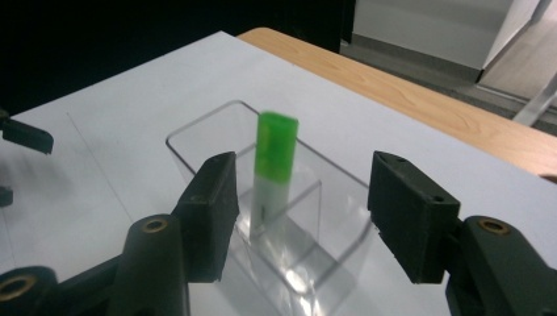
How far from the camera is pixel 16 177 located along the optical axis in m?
0.318

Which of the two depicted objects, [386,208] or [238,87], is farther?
[238,87]

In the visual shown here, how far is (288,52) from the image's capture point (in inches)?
20.00

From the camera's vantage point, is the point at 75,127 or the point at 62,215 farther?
the point at 75,127

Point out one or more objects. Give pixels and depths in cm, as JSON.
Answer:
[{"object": "box", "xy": [197, 134], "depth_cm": 19.6}, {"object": "tube", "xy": [276, 154], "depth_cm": 17.0}]

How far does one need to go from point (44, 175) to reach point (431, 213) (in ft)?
1.271

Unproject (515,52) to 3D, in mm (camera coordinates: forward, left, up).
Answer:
(1568, -1314, 583)

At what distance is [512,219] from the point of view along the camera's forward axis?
234mm

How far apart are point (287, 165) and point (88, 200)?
231mm

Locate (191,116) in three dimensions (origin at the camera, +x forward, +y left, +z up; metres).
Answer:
(0.371, 0.113, 0.053)

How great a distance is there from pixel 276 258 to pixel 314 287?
103mm

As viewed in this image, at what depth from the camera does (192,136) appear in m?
0.194

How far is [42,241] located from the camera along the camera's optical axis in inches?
10.19

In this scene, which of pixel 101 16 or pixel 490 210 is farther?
pixel 101 16

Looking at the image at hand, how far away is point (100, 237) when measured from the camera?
0.257m

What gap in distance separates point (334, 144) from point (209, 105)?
0.579 feet

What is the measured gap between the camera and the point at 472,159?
0.922 ft

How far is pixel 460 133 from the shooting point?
335 mm
